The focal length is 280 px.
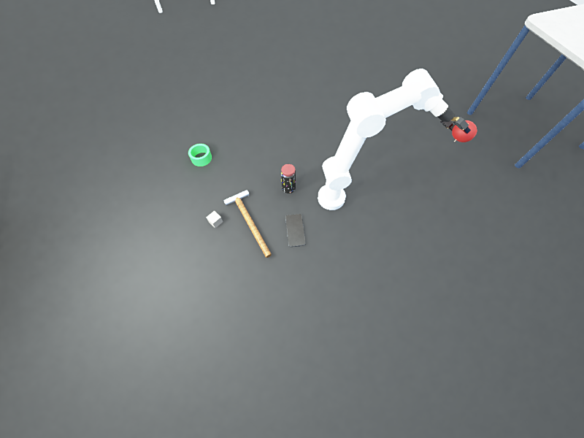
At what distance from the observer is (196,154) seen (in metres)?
1.376

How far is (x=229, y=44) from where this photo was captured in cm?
183.1

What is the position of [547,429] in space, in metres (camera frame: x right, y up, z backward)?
(0.768, -0.632, -0.846)

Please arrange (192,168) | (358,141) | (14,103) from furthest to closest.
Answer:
(14,103) > (192,168) > (358,141)

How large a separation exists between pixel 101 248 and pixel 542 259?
1756 mm

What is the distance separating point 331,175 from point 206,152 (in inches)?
26.69

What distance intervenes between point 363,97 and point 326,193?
434mm

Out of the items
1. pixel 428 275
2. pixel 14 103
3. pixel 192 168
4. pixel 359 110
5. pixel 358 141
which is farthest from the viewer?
pixel 14 103

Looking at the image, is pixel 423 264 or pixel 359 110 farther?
pixel 423 264

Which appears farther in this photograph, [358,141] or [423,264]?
[423,264]

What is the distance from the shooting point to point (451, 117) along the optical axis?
97.1 cm

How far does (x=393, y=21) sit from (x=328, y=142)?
1243 mm

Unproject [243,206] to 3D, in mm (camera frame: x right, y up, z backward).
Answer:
(-207, 51, -1202)

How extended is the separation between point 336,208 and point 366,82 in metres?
0.891

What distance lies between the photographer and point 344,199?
1211 mm

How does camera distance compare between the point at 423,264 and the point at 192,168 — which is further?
the point at 192,168

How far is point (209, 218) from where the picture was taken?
1.154 meters

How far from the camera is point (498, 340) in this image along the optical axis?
0.966 m

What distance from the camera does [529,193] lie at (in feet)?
4.133

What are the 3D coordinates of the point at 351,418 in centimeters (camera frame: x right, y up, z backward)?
(18.2, -61.0, -86.1)

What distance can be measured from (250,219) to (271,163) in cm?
32.7

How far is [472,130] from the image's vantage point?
97.9cm

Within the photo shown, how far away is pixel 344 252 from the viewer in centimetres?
112.4
